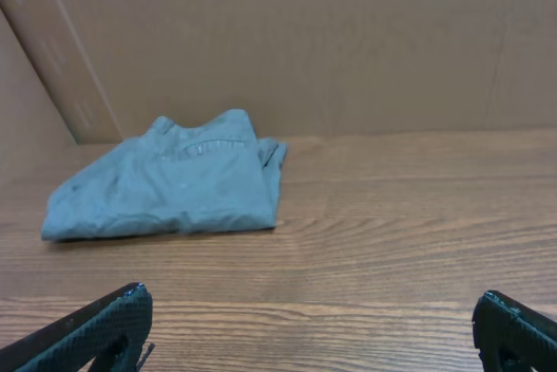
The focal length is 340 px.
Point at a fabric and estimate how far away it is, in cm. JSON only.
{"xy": [184, 180], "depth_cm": 43.9}
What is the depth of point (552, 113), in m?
0.562
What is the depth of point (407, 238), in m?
0.363
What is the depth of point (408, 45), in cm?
51.9
